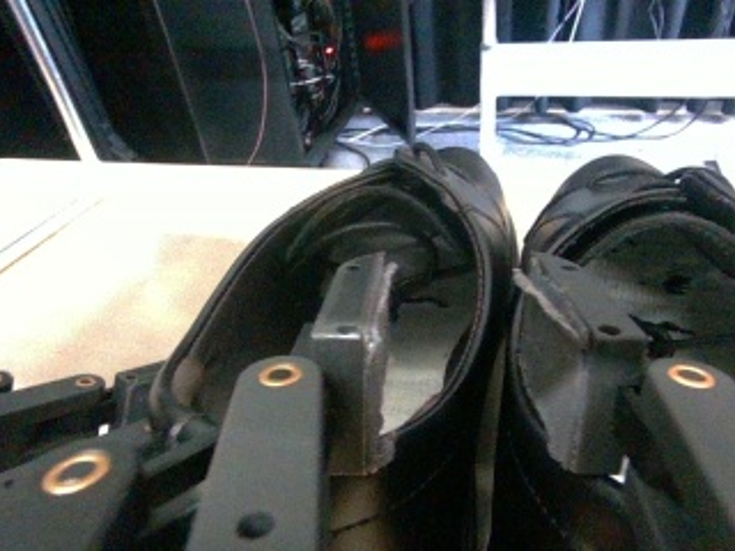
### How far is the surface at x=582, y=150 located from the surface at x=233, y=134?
110.9 cm

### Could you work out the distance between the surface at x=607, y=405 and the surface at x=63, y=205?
43.0 cm

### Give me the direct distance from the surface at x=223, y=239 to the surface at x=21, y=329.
11.8 cm

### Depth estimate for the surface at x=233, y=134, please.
148.6 cm

